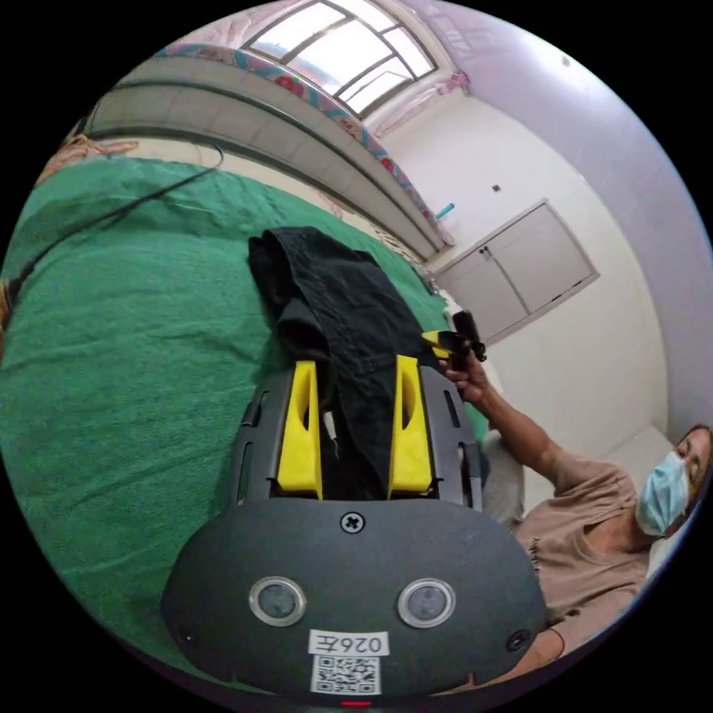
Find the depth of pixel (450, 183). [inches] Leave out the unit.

87.8

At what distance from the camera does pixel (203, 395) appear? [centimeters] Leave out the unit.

13.4

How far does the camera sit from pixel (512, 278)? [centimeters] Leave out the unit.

216.5

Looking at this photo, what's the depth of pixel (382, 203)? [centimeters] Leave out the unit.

144.1

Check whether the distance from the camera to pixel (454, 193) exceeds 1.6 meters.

Yes

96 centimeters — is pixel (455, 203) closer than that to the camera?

No

